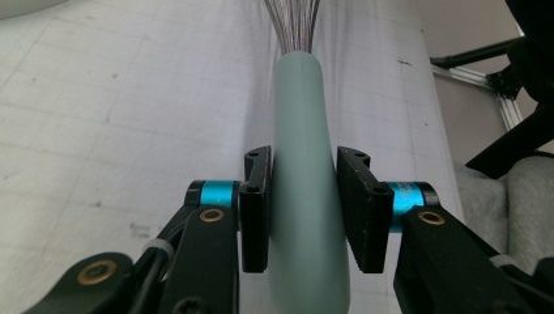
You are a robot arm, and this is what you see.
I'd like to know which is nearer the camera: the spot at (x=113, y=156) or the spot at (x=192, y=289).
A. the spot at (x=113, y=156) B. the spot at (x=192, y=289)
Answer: B
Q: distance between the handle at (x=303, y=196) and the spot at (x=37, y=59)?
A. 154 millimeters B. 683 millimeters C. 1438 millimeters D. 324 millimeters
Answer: A
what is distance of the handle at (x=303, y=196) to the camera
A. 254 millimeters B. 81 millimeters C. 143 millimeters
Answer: B
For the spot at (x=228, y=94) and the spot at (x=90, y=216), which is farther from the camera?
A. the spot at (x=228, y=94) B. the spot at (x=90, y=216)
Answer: A
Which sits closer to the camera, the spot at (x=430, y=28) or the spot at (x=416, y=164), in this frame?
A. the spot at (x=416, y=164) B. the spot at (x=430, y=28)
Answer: A
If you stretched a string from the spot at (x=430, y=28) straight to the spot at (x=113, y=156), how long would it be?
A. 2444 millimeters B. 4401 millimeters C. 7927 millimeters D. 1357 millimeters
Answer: D
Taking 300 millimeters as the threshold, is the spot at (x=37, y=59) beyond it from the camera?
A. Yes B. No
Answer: B
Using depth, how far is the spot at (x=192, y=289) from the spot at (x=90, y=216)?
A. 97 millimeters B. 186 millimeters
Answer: A
